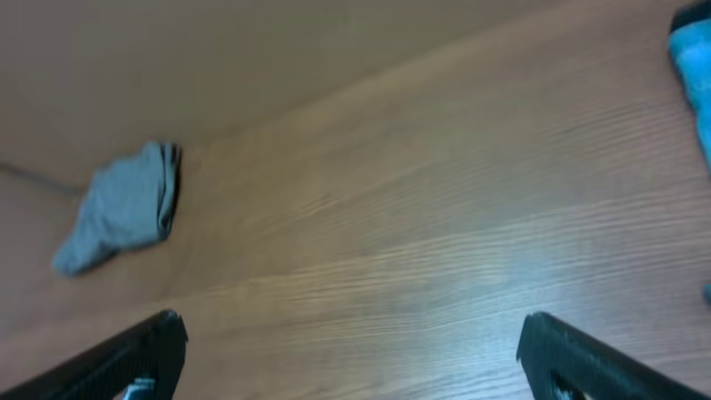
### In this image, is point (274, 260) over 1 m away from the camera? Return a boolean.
False

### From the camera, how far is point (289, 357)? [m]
About 0.48 m.

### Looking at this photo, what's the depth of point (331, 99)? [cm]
About 72 cm.

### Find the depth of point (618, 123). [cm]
About 45 cm.

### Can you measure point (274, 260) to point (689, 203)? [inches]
About 21 in.

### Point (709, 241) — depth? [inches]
About 14 in.

